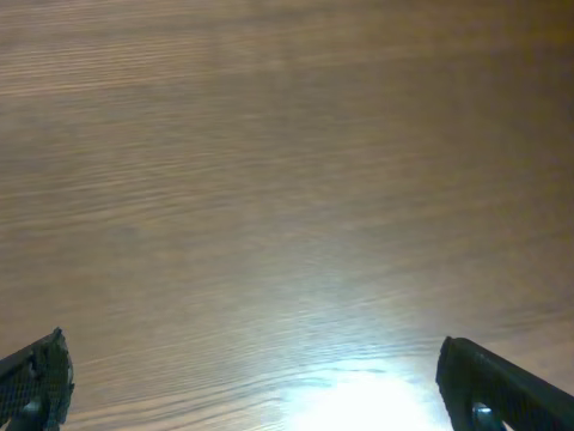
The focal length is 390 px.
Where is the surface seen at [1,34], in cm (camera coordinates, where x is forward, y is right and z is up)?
(26.6, -20.9, 13.3)

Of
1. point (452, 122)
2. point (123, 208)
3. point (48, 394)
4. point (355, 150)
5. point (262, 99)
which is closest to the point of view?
point (48, 394)

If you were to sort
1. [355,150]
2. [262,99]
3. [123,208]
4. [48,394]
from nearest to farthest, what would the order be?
[48,394] → [123,208] → [262,99] → [355,150]

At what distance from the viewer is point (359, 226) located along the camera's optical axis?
13.69 inches

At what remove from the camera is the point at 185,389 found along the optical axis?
1.009 feet

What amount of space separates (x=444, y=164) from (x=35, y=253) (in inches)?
13.97

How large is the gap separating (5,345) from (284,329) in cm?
21.4

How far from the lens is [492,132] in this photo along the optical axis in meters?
0.385

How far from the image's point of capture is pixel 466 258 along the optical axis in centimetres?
37.9

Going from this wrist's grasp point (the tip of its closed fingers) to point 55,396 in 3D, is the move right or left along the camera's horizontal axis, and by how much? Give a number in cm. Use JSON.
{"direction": "left", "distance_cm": 4.5}

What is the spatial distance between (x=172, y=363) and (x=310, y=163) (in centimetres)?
19.9

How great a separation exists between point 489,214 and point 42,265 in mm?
394

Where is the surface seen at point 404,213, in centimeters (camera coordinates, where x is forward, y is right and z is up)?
(36.0, 10.6, 0.2)

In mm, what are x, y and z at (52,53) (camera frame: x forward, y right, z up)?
(275, -176, 122)

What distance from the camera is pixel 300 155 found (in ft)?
1.087

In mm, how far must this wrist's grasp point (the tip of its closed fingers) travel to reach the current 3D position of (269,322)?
238

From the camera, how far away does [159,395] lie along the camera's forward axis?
302 millimetres

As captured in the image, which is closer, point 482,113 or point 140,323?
point 140,323

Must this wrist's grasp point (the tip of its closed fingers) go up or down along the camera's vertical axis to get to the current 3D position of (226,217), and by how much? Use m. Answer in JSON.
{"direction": "up", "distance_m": 0.033}

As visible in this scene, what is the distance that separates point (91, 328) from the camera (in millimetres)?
287

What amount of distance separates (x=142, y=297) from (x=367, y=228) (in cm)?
19.9

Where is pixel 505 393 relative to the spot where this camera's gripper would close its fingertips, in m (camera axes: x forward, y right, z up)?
(-0.020, 0.048, 0.001)

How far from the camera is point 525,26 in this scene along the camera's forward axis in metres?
0.394

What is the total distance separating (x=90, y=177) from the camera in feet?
0.934

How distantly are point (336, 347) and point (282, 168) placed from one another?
6.42 inches

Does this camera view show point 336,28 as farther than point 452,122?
No

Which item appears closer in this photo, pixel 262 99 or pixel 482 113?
pixel 262 99
